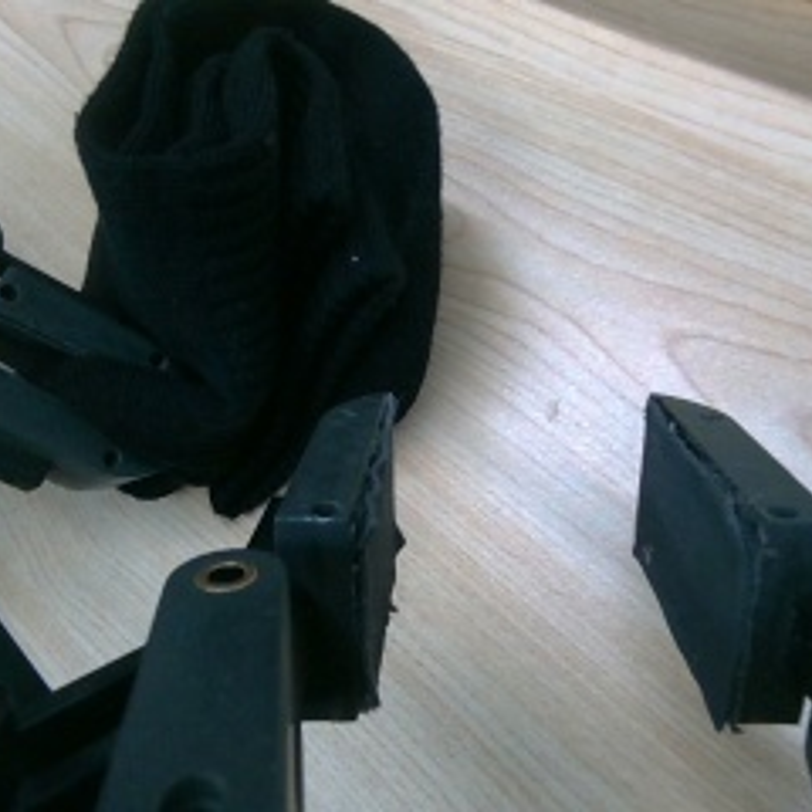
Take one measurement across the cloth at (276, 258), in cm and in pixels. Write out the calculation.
True size: about 6.2 cm
Edge pixels: (95, 222), (436, 291)
Apparent size = sqrt((436 - 95)^2 + (291 - 222)^2) = 348 px
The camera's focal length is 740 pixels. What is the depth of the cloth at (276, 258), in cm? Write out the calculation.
Depth = focal length * true size / apparent size = 740 * 6.2 / 348 = 13.2 cm
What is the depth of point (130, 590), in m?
0.157
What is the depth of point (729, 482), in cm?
7.7
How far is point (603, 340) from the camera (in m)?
0.149
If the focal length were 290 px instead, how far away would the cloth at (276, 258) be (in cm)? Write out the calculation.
Depth = focal length * true size / apparent size = 290 * 6.2 / 348 = 5.2 cm
